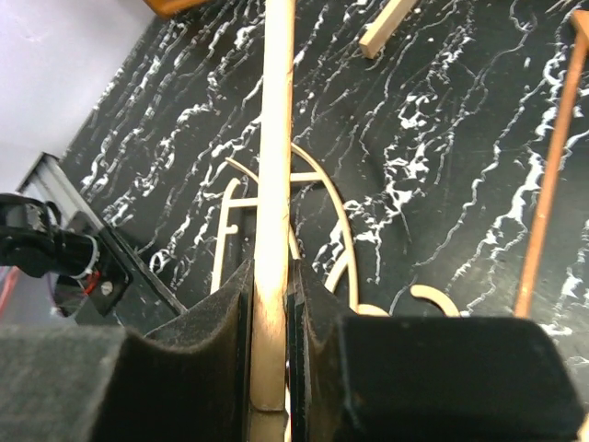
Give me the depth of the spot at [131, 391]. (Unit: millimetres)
32 mm
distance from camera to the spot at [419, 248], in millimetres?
335 mm
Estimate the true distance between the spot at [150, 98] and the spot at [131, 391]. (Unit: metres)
0.661 m
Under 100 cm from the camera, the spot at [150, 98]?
yep
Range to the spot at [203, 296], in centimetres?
43.2 cm
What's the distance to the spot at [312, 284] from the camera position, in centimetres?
11.0 cm
